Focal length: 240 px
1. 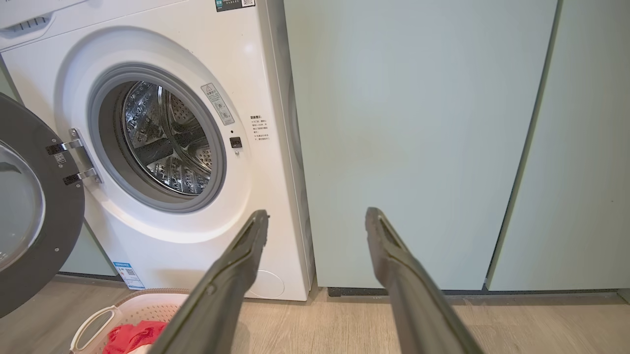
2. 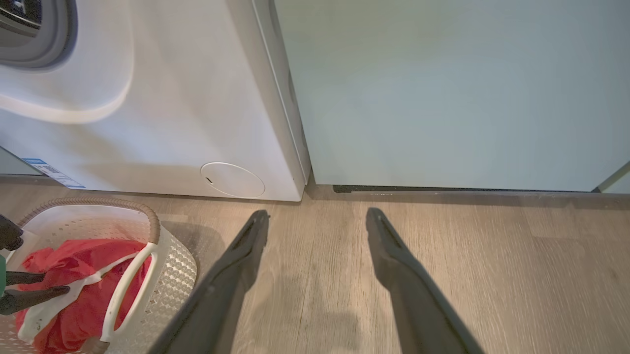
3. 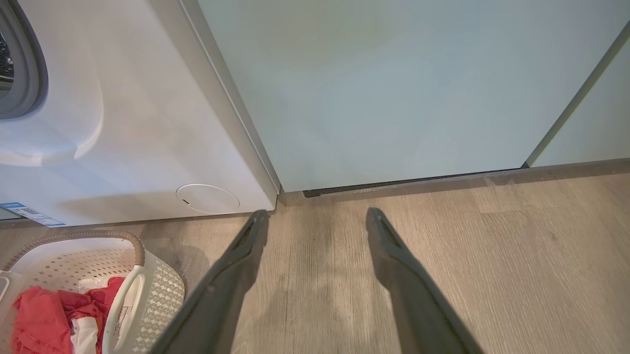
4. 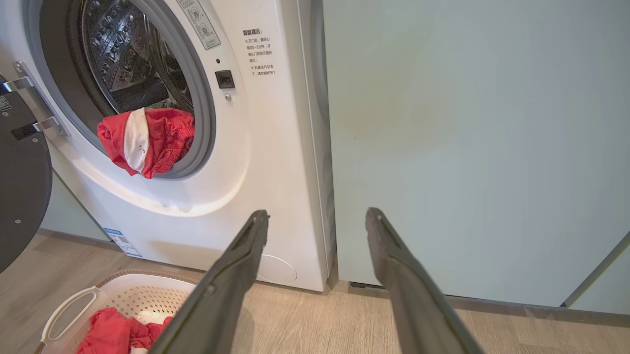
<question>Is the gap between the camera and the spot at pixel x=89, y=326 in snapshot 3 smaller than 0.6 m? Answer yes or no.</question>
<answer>Yes.</answer>
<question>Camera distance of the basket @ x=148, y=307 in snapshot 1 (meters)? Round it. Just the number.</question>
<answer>0.58</answer>
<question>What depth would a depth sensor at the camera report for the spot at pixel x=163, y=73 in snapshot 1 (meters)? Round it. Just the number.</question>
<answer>0.45</answer>
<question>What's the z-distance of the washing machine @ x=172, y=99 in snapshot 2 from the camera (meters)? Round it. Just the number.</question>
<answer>0.27</answer>
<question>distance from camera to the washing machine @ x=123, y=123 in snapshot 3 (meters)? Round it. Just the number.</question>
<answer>0.29</answer>
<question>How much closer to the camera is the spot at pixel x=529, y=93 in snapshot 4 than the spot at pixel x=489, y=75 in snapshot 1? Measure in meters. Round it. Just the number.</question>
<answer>0.15</answer>
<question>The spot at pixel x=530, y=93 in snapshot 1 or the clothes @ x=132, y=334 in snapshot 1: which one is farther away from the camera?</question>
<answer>clothes @ x=132, y=334 in snapshot 1</answer>
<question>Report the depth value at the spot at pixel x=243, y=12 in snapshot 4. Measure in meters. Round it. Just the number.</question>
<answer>0.24</answer>
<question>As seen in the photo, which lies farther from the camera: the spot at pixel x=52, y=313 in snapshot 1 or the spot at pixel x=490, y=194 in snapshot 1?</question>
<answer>spot at pixel x=52, y=313 in snapshot 1</answer>
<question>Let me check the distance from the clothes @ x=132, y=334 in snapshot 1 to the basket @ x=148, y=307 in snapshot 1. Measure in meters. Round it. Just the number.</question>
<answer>0.08</answer>
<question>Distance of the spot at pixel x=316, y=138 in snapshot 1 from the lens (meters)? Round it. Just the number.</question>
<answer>0.45</answer>
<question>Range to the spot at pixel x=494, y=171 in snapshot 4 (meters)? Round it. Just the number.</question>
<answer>0.29</answer>
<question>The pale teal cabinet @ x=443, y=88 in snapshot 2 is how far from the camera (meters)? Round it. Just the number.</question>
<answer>0.22</answer>
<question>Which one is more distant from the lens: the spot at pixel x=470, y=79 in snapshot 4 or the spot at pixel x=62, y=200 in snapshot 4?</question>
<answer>spot at pixel x=62, y=200 in snapshot 4</answer>
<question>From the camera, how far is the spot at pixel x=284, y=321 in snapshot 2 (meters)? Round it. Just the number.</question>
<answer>0.36</answer>
